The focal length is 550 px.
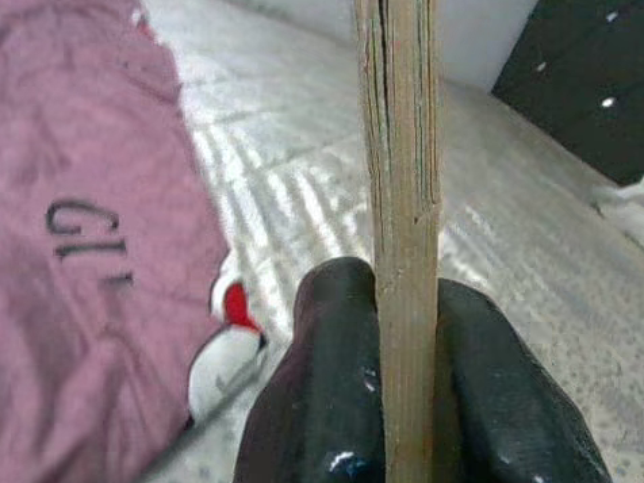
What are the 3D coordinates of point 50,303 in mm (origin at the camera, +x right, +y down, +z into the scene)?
(-131, 30, 276)

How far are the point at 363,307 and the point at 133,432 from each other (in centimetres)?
21.8

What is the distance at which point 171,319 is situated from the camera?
322mm

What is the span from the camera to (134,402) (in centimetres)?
26.6

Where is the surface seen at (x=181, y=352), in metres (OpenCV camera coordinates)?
(-0.076, 0.061, 0.304)

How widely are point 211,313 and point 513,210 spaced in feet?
2.04

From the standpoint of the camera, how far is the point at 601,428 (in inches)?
16.80

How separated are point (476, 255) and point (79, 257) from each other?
0.44 meters

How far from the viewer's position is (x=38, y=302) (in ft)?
0.88

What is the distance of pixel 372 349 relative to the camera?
6.8cm

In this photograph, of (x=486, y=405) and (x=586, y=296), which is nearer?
(x=486, y=405)

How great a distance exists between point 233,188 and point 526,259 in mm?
380

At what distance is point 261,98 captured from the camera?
2.692 feet

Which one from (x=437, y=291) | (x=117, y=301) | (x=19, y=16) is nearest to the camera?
(x=437, y=291)

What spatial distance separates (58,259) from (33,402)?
0.12 metres

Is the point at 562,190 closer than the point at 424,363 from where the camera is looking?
No

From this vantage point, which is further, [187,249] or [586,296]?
[586,296]

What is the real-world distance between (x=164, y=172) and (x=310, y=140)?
0.32 meters

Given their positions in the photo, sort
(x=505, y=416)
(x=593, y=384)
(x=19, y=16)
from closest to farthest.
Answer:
1. (x=505, y=416)
2. (x=593, y=384)
3. (x=19, y=16)

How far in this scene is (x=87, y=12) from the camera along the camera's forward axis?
75.8 cm

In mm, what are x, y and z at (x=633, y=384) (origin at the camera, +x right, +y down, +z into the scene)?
(303, 140, 509)

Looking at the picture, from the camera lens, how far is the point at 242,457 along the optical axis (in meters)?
0.06

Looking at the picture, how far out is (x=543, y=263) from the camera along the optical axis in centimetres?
69.3
